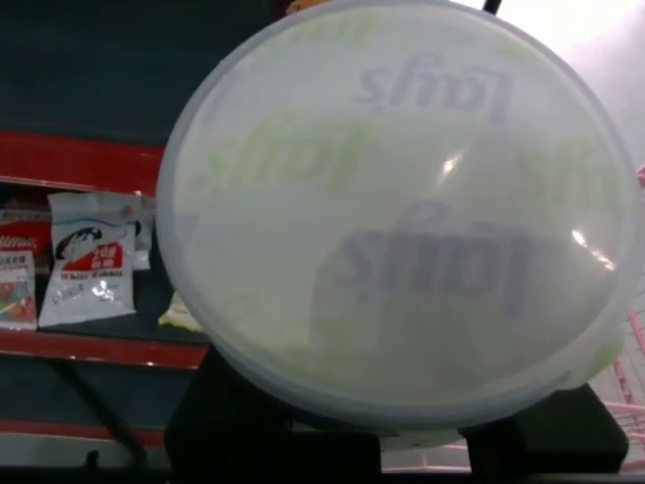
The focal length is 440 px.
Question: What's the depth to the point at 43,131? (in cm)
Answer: 33.1

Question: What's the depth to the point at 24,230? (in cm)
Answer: 70.2

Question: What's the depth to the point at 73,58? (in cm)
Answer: 38.6

